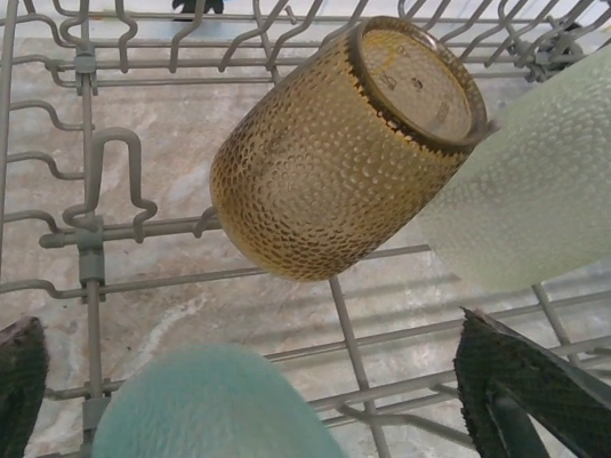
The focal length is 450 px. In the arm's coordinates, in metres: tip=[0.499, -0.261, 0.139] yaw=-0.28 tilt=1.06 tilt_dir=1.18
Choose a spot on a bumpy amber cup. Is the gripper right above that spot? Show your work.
Bumpy amber cup: pixel (339, 154)
Spot straight below the gripper: (193, 409)
Offset right in the image ≈ 0.026 m
Offset up in the image ≈ 0.052 m
Image right, in the arm's axes = (cos(yaw), sin(yaw)) = (cos(-0.28), sin(-0.28)) = (0.961, -0.276)
Image up, in the arm's axes = (-sin(yaw), cos(yaw)) = (0.276, 0.961)
Move = offset right × image right + offset up × image up = 0.026 × (0.961, -0.276) + 0.052 × (0.276, 0.961) = (0.039, 0.043) m
New position = tip + move = (0.499, -0.261) + (0.039, 0.043) = (0.538, -0.218) m
Distance to move = √(0.039² + 0.043²) = 0.058 m
Lined up (within 0.02 m)? 0.058 ≥ 0.02, so no
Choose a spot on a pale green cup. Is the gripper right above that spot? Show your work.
Pale green cup: pixel (533, 185)
Spot straight below the gripper: (193, 409)
Offset right in the image ≈ 0.113 m
Offset up in the image ≈ 0.067 m
Image right, in the arm's axes = (cos(yaw), sin(yaw)) = (cos(-0.28), sin(-0.28)) = (0.961, -0.276)
Image up, in the arm's axes = (-sin(yaw), cos(yaw)) = (0.276, 0.961)
Move = offset right × image right + offset up × image up = 0.113 × (0.961, -0.276) + 0.067 × (0.276, 0.961) = (0.127, 0.033) m
New position = tip + move = (0.499, -0.261) + (0.127, 0.033) = (0.626, -0.228) m
Distance to move = √(0.127² + 0.033²) = 0.131 m
Lined up (within 0.02 m)? 0.131 ≥ 0.02, so no
